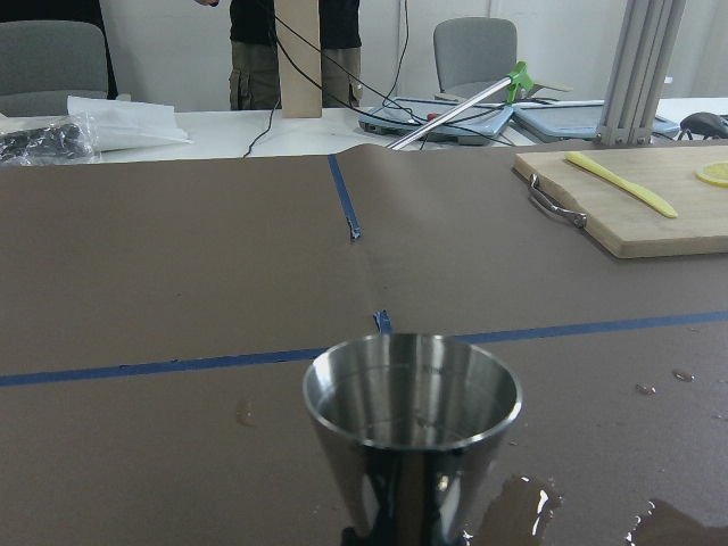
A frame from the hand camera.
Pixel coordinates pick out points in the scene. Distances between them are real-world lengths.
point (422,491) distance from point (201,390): 188 millimetres
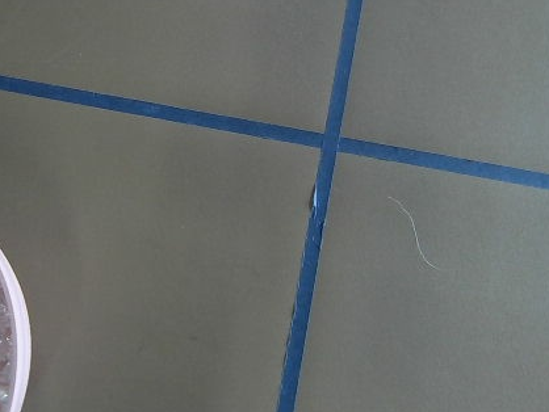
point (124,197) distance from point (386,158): 173 millimetres
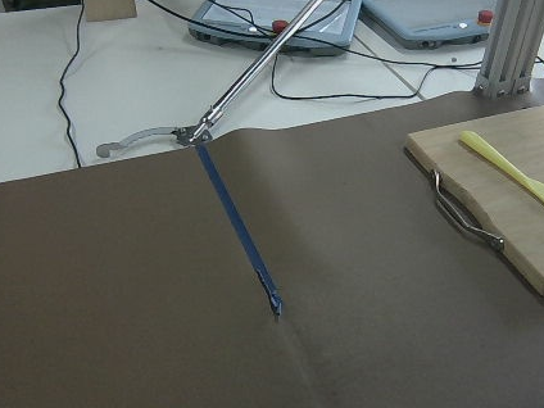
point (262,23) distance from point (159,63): 200 millimetres
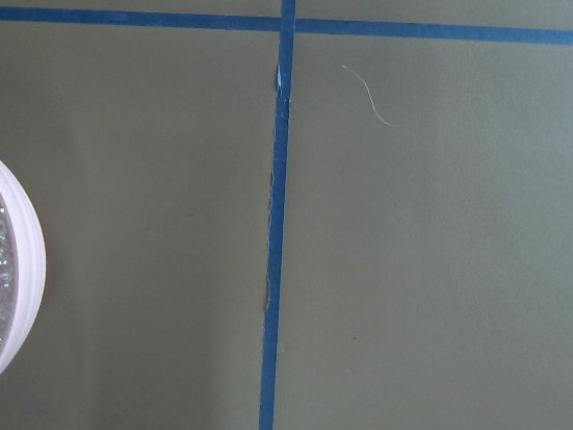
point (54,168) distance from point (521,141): 336 millimetres
